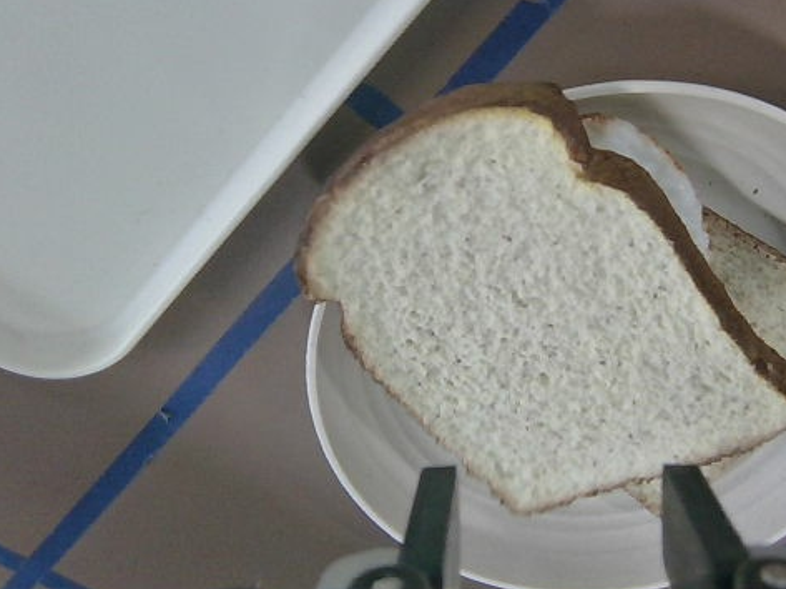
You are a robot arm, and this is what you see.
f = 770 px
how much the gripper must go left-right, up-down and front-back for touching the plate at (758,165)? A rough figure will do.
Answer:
68 mm right / 69 mm up / 89 mm forward
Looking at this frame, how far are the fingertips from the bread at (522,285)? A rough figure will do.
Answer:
roughly 63 mm
